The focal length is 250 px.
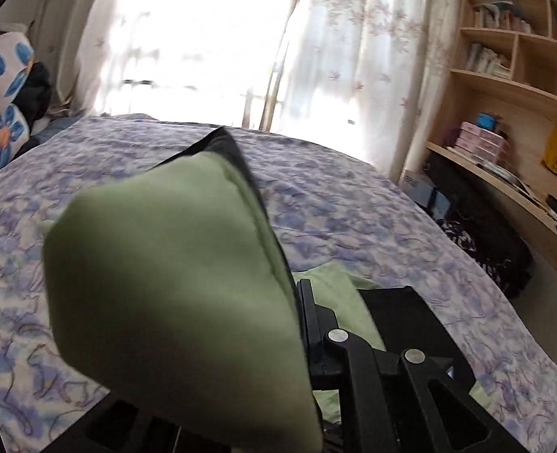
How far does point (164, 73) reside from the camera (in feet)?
3.171

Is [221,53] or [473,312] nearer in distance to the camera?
[473,312]

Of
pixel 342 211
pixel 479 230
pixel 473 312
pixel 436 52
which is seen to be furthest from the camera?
pixel 436 52

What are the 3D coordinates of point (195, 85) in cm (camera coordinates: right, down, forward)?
(-41.0, -69.0, 103.8)

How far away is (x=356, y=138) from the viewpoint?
130.7 centimetres

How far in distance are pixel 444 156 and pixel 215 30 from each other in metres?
1.274

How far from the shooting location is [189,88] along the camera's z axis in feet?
3.420

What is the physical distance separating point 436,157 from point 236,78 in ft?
3.530

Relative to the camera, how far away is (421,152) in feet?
3.910

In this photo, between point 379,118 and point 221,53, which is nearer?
point 221,53

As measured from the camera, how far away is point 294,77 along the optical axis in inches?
42.22

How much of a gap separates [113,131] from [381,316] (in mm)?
1016

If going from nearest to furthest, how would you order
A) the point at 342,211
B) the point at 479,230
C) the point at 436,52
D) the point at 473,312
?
the point at 473,312 → the point at 342,211 → the point at 479,230 → the point at 436,52

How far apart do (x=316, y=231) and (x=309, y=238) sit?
0.142 feet

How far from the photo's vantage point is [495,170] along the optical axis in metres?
0.745

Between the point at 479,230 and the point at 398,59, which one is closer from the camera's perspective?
the point at 479,230

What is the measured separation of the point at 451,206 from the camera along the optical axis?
1.002 m

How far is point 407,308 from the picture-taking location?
36.5cm

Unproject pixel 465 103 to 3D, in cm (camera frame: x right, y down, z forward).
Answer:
(105.2, -69.6, 98.6)

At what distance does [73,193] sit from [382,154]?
1.330m

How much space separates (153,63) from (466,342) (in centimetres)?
151.6

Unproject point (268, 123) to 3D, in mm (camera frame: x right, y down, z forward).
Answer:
(-55, -526, 1207)

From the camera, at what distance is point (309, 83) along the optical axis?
1098 millimetres
